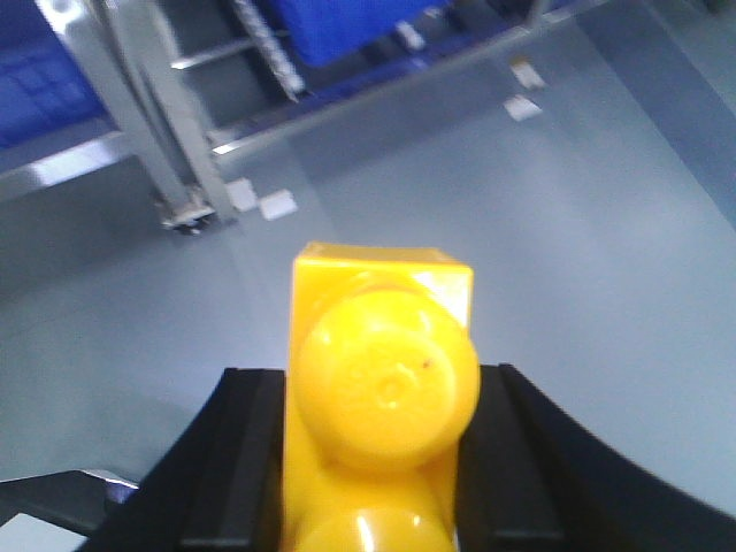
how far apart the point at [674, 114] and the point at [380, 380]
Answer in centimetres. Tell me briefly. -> Around 147.1 centimetres, point to point.
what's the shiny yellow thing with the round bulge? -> it's a smooth yellow object with a ball-like knob, maybe a toy, though i can't tell exactly what it is.
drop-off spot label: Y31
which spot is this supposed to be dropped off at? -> spot Y31
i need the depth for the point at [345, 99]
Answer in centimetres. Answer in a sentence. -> The point at [345, 99] sits about 96.8 centimetres away.
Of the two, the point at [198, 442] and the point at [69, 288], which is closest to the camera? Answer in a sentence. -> The point at [198, 442] is nearer the lens.
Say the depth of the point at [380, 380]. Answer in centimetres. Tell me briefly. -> Somewhere near 9.5 centimetres.
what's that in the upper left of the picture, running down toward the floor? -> it's a silvery metal post that's part of a frame or rack.
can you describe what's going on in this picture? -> a glossy yellow object with a rounded knob is up close to the camera, between two dark gripper fingers. behind it is a blurry grey floor with a few small white patches. a metal frame and some blue bins or panels are in the background.
